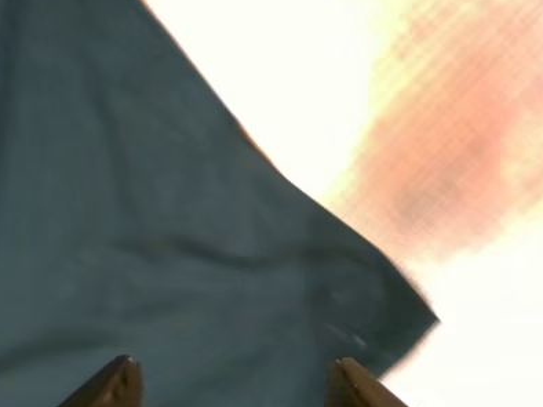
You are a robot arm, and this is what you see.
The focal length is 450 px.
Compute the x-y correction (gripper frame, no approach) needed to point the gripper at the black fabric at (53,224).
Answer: Shift 13.1 cm to the left and 6.8 cm down.
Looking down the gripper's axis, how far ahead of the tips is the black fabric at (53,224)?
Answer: Around 21.9 cm forward.
